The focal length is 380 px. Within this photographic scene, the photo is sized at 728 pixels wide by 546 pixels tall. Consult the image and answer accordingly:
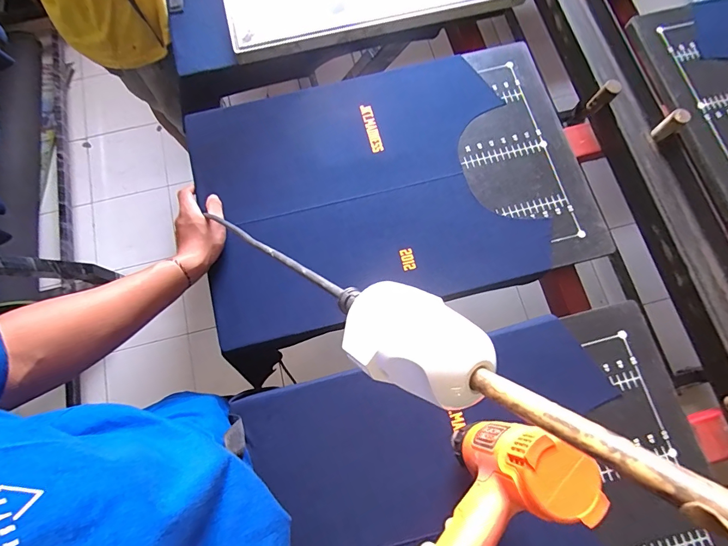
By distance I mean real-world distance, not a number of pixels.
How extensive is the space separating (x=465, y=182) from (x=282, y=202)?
0.293m

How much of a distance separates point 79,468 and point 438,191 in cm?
53.5

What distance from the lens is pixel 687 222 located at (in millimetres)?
592

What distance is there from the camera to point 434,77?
0.667 metres

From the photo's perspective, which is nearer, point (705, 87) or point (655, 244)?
point (655, 244)

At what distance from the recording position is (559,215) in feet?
1.936

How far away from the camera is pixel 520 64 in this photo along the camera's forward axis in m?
0.662

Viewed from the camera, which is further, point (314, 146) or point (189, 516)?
point (314, 146)

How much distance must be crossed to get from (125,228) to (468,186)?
1.654 metres

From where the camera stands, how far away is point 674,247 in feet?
1.801

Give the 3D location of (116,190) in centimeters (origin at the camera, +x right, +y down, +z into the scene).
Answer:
(-110.8, -36.8, 171.2)

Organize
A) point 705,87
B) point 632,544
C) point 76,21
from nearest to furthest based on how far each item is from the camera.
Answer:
1. point 632,544
2. point 705,87
3. point 76,21

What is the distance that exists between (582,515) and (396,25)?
73.4 centimetres

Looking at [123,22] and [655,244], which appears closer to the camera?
[655,244]

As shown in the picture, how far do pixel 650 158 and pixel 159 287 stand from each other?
0.766 metres

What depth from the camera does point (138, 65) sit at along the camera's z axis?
791mm

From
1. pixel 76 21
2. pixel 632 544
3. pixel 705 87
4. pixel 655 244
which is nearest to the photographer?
pixel 632 544

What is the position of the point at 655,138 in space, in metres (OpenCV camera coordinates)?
(0.469, -0.217, 0.615)

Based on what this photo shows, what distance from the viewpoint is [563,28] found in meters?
0.666

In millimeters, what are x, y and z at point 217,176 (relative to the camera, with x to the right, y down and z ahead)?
(-234, -154, 609)

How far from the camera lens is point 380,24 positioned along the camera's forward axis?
66.5 centimetres

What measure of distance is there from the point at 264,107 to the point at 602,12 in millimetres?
631

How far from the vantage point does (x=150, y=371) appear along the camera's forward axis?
142.5 cm
